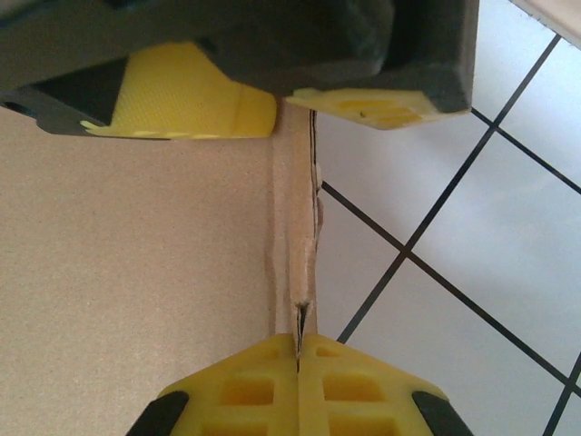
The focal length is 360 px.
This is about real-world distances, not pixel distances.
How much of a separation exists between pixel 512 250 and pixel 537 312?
3.3 cm

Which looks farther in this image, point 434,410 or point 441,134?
point 441,134

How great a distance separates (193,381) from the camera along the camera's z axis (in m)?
0.067

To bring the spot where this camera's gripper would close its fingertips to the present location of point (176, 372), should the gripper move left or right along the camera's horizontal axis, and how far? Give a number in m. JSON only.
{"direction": "left", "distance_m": 0.047}

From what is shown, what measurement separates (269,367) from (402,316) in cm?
11.4

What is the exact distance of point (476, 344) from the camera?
170 millimetres

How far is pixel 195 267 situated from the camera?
0.488 ft

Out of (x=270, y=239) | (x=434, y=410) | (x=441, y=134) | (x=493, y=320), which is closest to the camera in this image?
(x=434, y=410)

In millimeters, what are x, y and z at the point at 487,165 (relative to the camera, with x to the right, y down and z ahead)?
(112, -32, 202)

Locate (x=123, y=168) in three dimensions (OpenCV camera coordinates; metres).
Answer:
(-0.072, -0.023, 0.155)

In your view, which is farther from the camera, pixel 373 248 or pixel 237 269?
pixel 373 248

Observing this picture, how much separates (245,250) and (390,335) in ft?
0.261

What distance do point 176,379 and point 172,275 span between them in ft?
0.135

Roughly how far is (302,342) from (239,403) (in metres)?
0.019

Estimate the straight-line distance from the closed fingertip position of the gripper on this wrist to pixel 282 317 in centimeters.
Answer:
5.0

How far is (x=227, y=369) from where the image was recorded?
72mm

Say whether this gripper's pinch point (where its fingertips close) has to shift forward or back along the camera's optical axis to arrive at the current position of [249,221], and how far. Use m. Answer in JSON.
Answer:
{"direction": "forward", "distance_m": 0.056}

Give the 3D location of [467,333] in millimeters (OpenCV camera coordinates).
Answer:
(86, 54, 172)

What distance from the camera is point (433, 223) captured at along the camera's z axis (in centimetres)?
18.7

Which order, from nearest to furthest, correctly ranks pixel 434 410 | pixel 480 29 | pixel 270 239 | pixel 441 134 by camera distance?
pixel 434 410, pixel 270 239, pixel 441 134, pixel 480 29

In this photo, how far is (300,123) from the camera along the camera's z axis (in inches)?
5.81

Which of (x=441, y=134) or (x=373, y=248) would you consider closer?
(x=373, y=248)

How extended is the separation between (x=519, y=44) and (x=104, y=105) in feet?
0.868

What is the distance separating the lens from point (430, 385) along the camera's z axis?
0.212 feet

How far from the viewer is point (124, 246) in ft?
0.495

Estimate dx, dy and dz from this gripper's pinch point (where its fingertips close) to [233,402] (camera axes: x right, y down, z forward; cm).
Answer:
(-1.3, 0.2, -2.2)

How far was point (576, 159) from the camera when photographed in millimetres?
212
